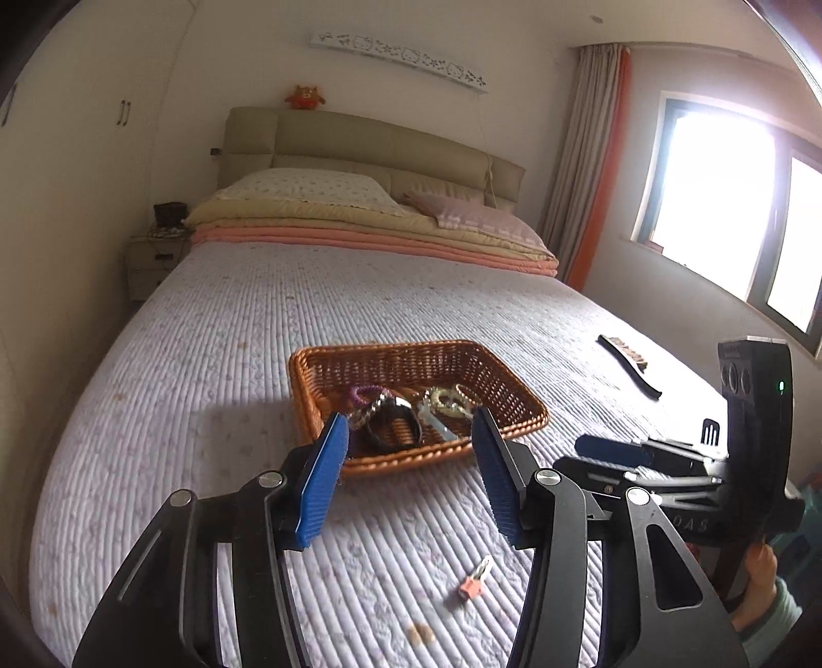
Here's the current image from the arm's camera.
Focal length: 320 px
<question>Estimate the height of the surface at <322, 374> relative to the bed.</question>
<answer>3.3 cm</answer>
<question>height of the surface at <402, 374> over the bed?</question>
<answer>2.9 cm</answer>
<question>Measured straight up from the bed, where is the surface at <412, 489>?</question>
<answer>0.0 cm</answer>
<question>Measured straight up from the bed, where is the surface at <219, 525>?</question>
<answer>18.9 cm</answer>
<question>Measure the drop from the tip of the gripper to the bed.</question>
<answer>18.1 cm</answer>
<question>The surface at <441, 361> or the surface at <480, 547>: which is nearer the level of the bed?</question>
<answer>The surface at <480, 547></answer>
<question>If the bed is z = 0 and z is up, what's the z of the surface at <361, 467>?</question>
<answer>6.0 cm</answer>
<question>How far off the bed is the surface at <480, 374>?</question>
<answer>3.7 cm</answer>
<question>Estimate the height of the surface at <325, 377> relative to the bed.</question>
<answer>2.8 cm</answer>
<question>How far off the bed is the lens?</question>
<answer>27.1 cm</answer>
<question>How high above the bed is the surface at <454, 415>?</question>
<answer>2.4 cm</answer>
